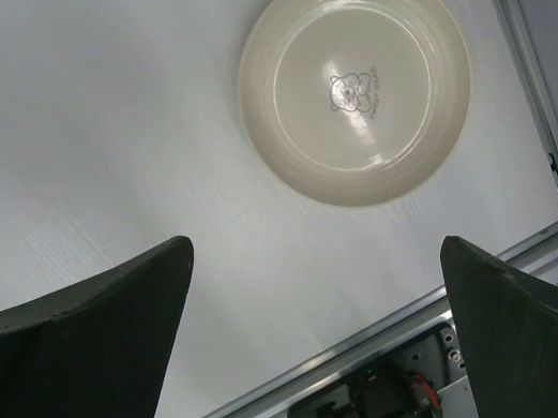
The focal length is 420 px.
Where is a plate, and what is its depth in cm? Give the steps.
Location: (355, 78)
Edges: (251, 137), (460, 33)
Size in pixels = sqrt((460 - 251)**2 + (137 - 33)**2) = 233 px
Real size ~ 19.6 cm
Depth = focal length * real size / size in pixels = 420 * 19.6 / 233 = 35.3 cm
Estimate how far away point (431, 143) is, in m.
0.386
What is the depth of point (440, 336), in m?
0.447
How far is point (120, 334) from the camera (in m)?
0.095
